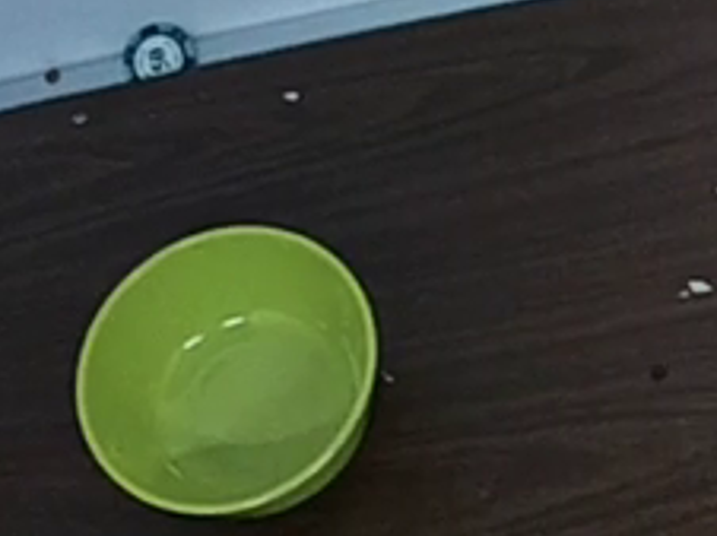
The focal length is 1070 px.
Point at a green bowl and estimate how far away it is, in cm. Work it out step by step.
Position in the image: (223, 382)
Opposite edges: (226, 229), (226, 515)
Size in pixels = 515 - 229 = 286 px
Actual size ~ 10.8 cm
Depth = focal length * actual size / size in pixels = 1070 * 10.8 / 286 = 40.4 cm
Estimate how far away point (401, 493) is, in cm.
37.7
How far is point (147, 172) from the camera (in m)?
0.487
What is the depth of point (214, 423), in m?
0.391
